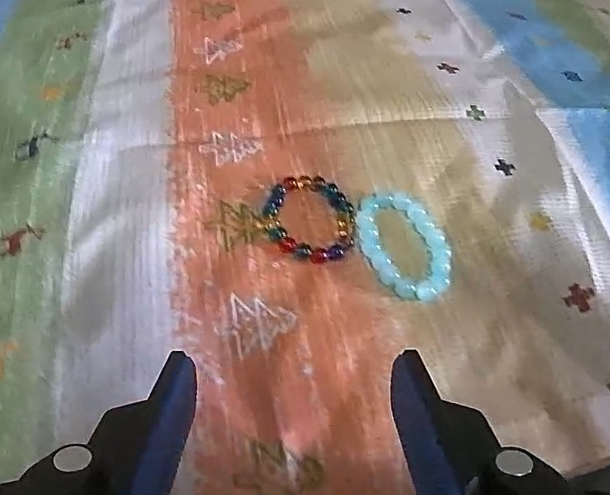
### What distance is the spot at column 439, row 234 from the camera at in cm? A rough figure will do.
31 cm

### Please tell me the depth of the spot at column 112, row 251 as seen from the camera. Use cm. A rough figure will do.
28 cm

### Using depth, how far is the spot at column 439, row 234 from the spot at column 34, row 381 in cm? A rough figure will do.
25 cm

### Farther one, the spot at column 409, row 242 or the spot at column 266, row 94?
the spot at column 266, row 94

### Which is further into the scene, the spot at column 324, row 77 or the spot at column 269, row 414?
the spot at column 324, row 77

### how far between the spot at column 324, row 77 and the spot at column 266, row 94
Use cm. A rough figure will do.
5 cm

